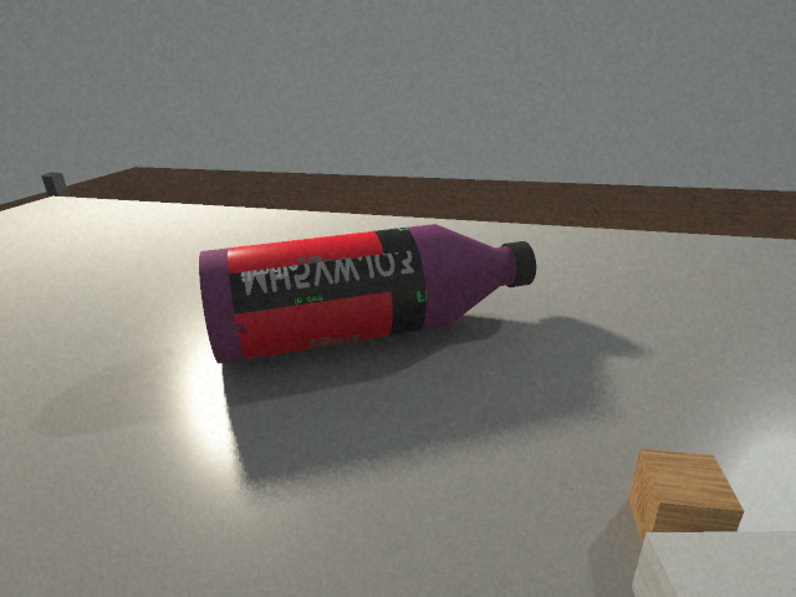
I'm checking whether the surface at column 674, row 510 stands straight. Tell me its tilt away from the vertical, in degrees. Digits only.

1

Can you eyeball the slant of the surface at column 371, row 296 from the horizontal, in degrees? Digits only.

77

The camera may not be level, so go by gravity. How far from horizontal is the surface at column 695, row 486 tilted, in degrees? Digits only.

0

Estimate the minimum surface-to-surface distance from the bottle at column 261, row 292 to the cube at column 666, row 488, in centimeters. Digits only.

13.4

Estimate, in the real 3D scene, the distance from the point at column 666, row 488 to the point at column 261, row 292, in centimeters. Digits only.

20.3

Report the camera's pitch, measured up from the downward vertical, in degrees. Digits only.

64

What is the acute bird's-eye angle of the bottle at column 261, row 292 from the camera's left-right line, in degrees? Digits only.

16

